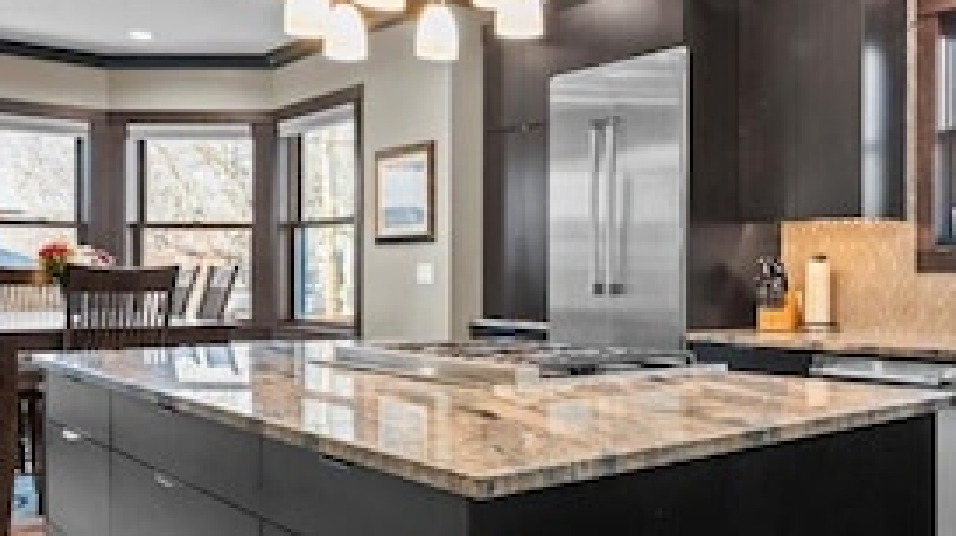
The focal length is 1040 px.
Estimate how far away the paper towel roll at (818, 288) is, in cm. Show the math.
Edge pixels: (818, 255), (819, 331)
Actual size ≈ 33.4 cm
Size in the image = √((819 - 818)² + (331 - 255)²) = 76 px
Distance = focal length · actual size / size in the image = 1040 · 33.4 / 76 = 457.1 cm
